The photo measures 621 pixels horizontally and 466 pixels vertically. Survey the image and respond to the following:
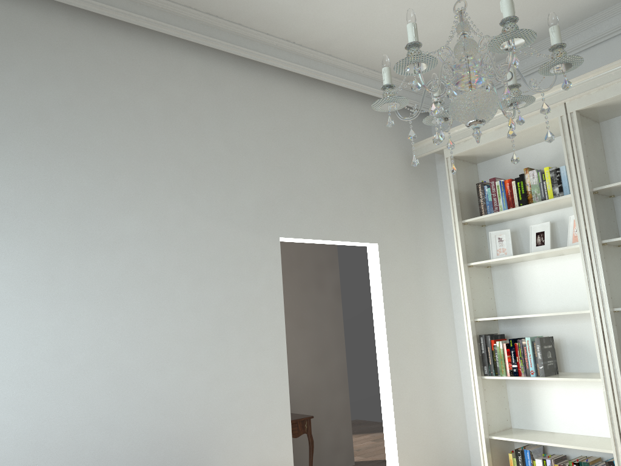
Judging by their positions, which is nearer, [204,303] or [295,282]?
[204,303]

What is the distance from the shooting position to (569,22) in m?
3.68

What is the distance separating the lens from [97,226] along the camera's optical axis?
281 centimetres

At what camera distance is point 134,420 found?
2.74m

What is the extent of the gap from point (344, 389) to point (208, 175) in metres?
3.28

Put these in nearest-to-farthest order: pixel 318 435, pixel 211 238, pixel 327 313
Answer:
pixel 211 238, pixel 318 435, pixel 327 313

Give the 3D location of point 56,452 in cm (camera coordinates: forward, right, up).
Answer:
(249, -118, -102)

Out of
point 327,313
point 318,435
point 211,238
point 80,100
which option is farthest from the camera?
point 327,313

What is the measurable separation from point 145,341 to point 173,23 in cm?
185

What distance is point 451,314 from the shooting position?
14.6ft

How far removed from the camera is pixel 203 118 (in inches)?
131

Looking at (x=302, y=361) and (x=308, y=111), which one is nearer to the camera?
(x=308, y=111)

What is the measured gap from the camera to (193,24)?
129 inches

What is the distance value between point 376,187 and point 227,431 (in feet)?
6.92

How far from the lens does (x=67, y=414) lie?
255 cm

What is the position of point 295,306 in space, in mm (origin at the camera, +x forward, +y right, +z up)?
(5486, -158, -752)

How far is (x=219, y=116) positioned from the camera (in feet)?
11.2

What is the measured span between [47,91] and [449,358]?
341 cm

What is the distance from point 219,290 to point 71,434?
1.06 meters

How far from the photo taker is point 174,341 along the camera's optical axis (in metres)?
2.94

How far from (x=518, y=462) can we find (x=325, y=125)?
273 centimetres

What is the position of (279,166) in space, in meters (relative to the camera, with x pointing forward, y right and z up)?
(3.62, -0.21, 0.45)

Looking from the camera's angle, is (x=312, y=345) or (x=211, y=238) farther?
(x=312, y=345)
